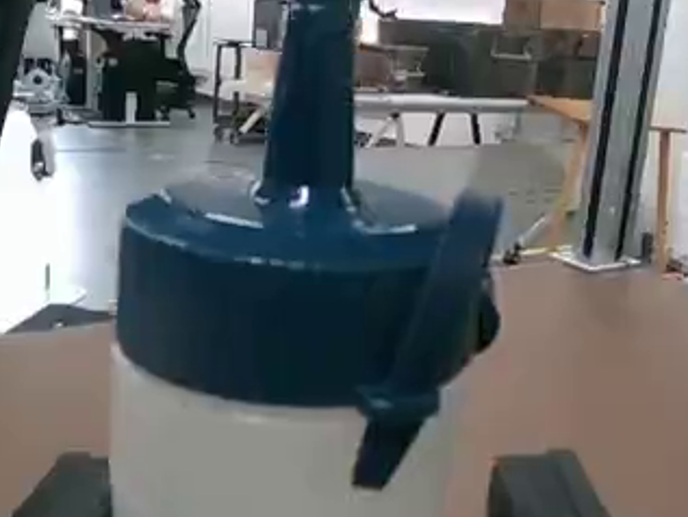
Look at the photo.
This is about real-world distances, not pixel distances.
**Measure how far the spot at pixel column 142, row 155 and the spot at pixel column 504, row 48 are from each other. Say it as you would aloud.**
Three hundred eleven centimetres.

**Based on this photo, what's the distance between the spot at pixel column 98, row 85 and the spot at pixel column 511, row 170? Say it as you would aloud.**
Four hundred three centimetres.

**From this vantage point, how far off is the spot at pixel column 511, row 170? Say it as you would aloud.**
Two hundred eighty centimetres.

